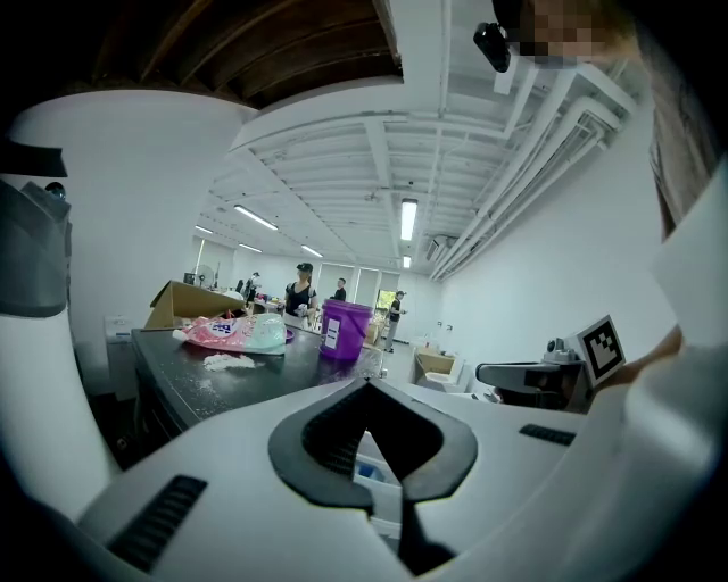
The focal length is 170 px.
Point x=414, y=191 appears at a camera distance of 1.81 metres.
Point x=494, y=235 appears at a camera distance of 1.87 metres.
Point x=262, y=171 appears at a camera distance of 1.94 metres.
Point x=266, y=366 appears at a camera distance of 0.33 metres.
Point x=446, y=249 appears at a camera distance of 3.14 metres.
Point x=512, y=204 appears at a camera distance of 1.40 metres.
